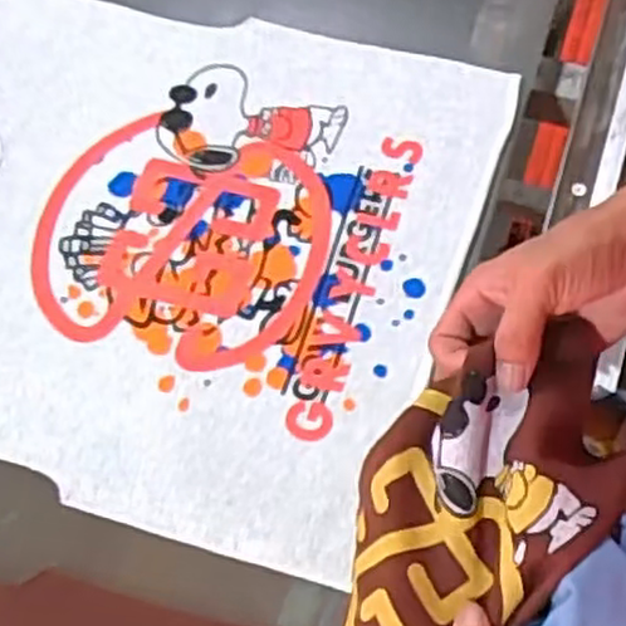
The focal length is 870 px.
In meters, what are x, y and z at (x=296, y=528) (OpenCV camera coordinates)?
(-0.012, 0.149, 0.590)

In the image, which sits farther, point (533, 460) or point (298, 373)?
point (298, 373)

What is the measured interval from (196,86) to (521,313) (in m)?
0.416

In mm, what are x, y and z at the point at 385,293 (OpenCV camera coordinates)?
(55, -13, 663)

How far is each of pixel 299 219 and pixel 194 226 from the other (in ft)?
0.265

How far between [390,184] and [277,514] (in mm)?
277

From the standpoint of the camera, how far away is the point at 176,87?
0.767 meters

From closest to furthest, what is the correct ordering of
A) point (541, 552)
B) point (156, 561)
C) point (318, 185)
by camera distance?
point (541, 552) → point (156, 561) → point (318, 185)

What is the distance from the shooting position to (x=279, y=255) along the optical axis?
0.685 metres

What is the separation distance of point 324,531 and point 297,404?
0.095 m

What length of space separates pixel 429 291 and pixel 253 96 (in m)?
0.227

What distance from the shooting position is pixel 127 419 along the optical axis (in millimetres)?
638

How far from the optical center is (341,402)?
2.056 ft

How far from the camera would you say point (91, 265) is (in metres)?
0.698

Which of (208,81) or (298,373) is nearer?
(298,373)

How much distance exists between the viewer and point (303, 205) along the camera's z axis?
2.306 feet

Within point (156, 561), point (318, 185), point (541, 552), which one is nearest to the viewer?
point (541, 552)

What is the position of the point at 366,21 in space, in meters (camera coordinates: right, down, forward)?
(0.049, -0.241, 0.780)

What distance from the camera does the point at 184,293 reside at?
2.233 ft

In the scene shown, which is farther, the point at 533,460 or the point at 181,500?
the point at 181,500

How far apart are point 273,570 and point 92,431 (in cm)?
16.5

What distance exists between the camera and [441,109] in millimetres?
729

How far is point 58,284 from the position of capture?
0.695m
